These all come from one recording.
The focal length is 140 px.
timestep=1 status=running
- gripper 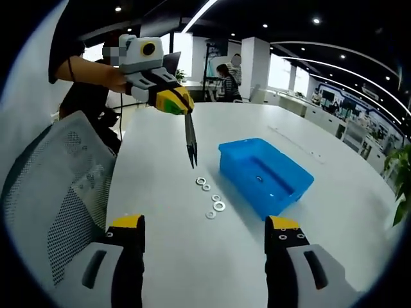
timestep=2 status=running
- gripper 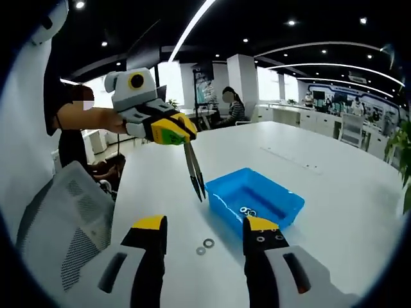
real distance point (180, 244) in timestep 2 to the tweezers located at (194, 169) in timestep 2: 14.2 centimetres.
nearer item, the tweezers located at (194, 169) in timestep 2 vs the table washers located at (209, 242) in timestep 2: The tweezers.
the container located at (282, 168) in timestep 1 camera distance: 25.4 centimetres.
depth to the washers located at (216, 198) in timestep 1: 21.9 centimetres.
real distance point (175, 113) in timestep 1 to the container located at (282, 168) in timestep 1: 23.4 centimetres.
